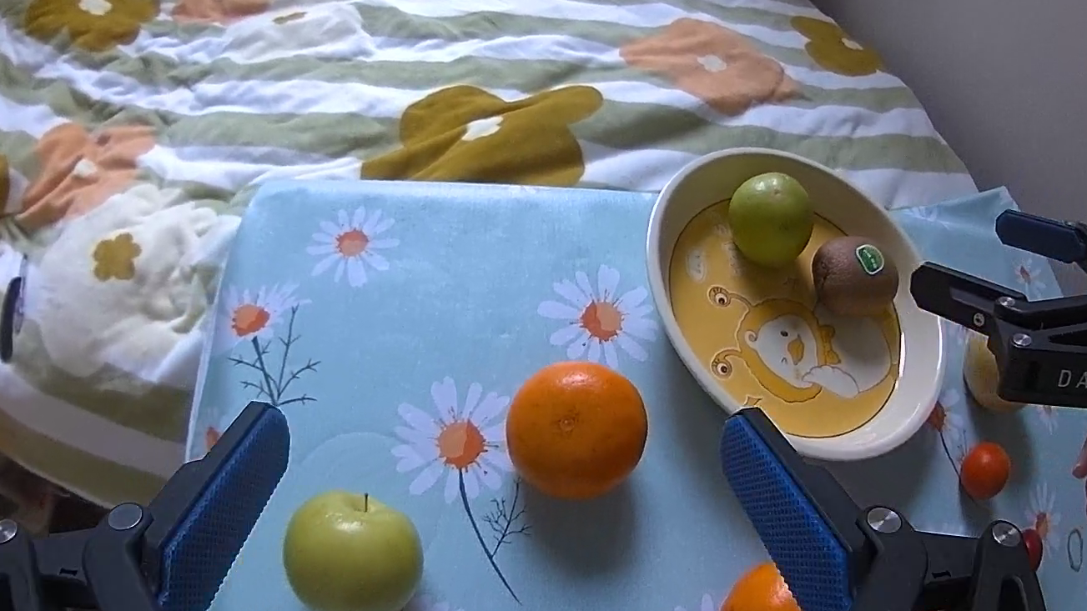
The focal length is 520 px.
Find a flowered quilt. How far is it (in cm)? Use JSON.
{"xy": [114, 103], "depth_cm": 63.8}
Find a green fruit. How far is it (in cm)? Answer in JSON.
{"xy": [767, 208], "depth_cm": 24.8}
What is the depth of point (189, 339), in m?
0.447
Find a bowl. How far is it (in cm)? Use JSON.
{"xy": [827, 423], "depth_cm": 21.9}
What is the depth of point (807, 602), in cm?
6.2
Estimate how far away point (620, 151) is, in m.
0.589
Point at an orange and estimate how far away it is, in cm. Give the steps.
Location: (577, 423)
Edge pixels: (505, 430), (646, 430)
Size in pixels = 646 - 505 = 141 px
Physical size ≈ 5.5 cm
Distance from the camera = focal length * physical size / size in pixels = 520 * 5.5 / 141 = 20.3 cm
